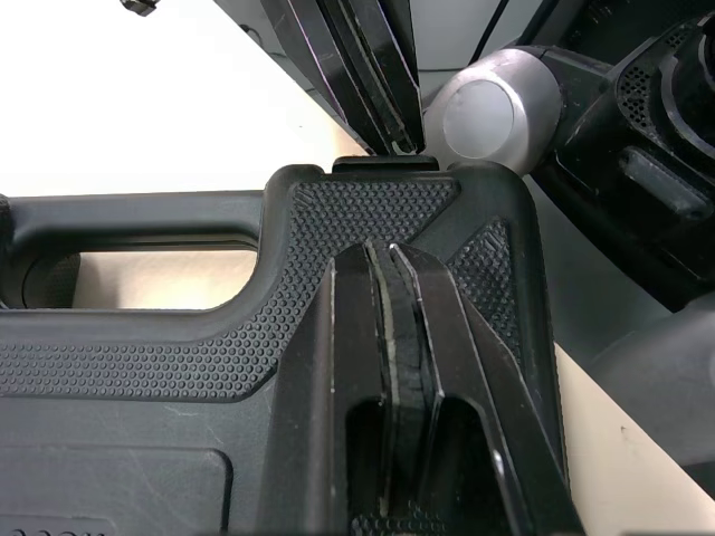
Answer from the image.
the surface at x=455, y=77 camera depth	0.327m
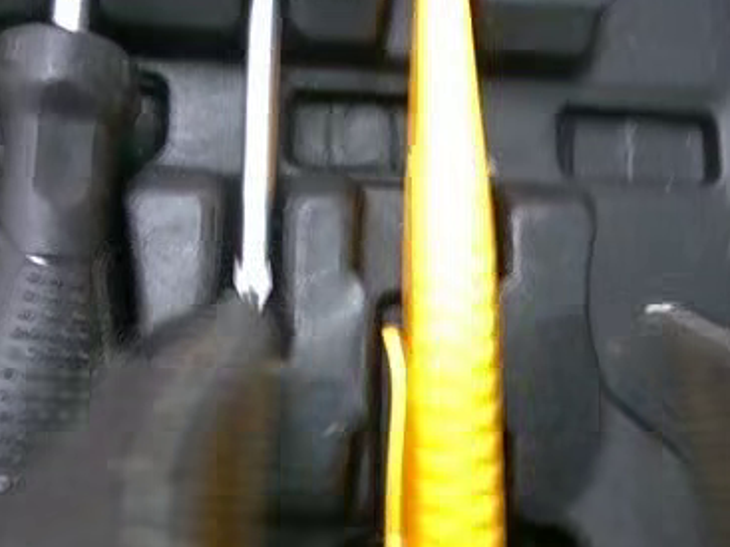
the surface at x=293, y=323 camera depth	0.112m
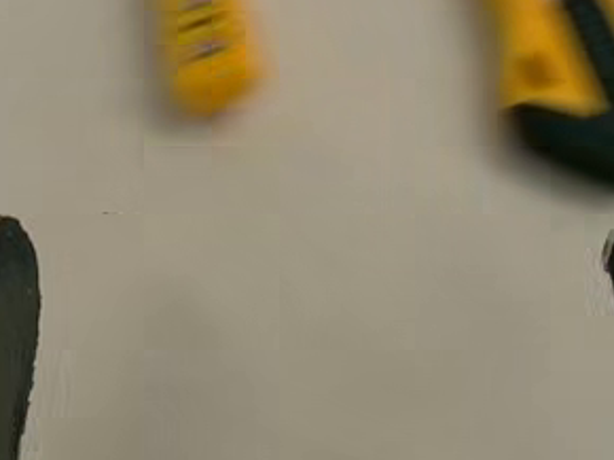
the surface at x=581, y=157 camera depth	0.168m
